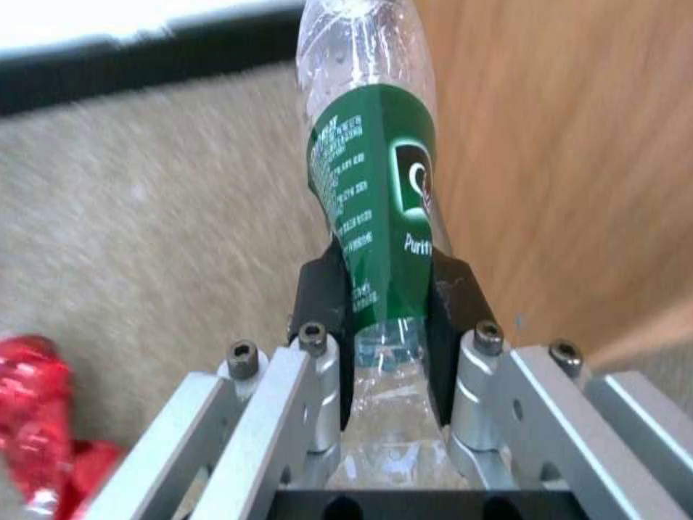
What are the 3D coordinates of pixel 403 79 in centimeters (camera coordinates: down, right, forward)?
(-4.3, 1.8, 11.2)

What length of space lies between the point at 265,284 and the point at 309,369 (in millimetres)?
253

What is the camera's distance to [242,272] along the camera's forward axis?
32.5 centimetres

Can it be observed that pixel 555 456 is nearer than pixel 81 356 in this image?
Yes

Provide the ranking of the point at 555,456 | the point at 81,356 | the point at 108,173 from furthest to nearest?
the point at 108,173, the point at 81,356, the point at 555,456

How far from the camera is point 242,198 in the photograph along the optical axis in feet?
1.157

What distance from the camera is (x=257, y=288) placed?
32.1 cm

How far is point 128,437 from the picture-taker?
10.91 inches

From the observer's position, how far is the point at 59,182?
355 millimetres

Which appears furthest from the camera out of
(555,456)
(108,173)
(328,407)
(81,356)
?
(108,173)

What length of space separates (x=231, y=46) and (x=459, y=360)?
379 millimetres

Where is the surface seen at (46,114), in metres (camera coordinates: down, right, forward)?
(-0.117, -0.323, 0.381)

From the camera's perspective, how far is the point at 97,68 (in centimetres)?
36.4

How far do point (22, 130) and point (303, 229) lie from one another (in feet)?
1.028

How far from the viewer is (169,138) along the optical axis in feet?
1.230

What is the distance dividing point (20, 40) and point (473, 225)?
0.432 m

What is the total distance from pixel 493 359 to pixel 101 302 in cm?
34.2

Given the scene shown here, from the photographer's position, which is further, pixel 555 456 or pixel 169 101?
pixel 169 101

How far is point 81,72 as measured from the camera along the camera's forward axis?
364 millimetres

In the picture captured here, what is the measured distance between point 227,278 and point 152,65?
201 mm

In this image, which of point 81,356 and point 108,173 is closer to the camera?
point 81,356

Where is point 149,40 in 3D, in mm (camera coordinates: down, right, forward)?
(-167, -200, 357)

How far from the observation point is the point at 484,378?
0.084m
